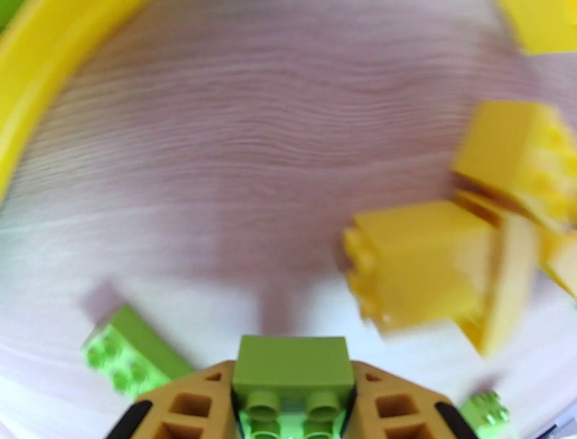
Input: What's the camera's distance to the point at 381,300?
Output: 8.2 cm, roughly.
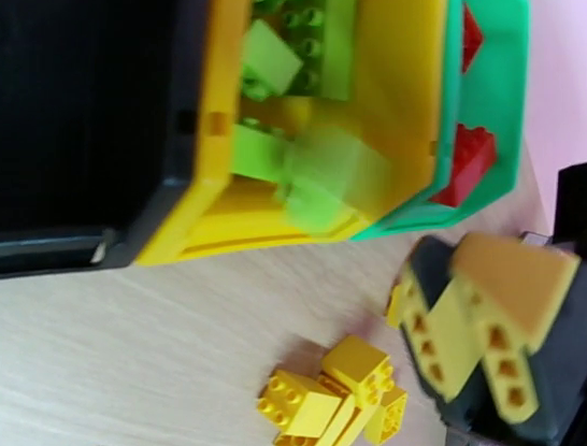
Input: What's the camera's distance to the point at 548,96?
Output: 39.8 cm, roughly.
